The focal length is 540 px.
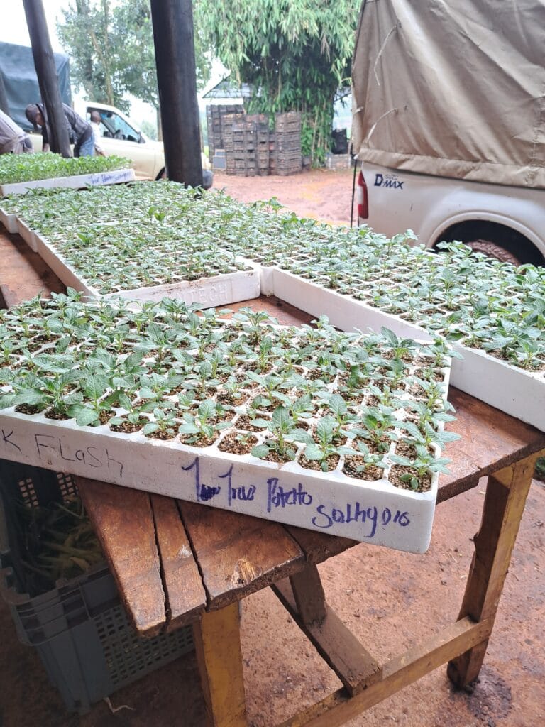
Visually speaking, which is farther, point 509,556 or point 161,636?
point 161,636

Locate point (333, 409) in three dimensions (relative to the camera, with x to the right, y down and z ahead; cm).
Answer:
(13, 10, 114)

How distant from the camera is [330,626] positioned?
173 cm

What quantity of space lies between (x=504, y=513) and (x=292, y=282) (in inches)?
43.2

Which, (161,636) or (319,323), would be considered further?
(161,636)

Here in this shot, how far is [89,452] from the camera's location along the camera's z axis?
1.16m

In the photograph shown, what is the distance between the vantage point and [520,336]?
1428mm

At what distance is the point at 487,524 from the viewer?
1733 mm

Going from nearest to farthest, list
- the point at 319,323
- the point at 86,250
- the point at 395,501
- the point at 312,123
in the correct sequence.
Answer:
the point at 395,501
the point at 319,323
the point at 86,250
the point at 312,123

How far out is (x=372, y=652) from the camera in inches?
85.9

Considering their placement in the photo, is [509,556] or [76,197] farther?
[76,197]

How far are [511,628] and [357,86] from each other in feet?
13.4

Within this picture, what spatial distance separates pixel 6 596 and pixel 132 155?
32.9 feet

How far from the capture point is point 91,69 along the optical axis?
23516 mm

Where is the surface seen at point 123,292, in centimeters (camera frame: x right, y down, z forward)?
(-56, -27, 203)

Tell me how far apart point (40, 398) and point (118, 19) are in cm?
2571

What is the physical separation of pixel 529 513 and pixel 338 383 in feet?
6.81

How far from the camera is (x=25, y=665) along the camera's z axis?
88.1 inches

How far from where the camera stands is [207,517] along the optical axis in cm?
108

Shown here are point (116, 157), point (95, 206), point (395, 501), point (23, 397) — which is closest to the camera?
point (395, 501)

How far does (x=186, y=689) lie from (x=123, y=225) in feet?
7.56

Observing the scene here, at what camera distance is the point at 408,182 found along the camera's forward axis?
4016 mm

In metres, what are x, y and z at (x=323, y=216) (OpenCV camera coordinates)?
(1.05, -3.00, 10.98)
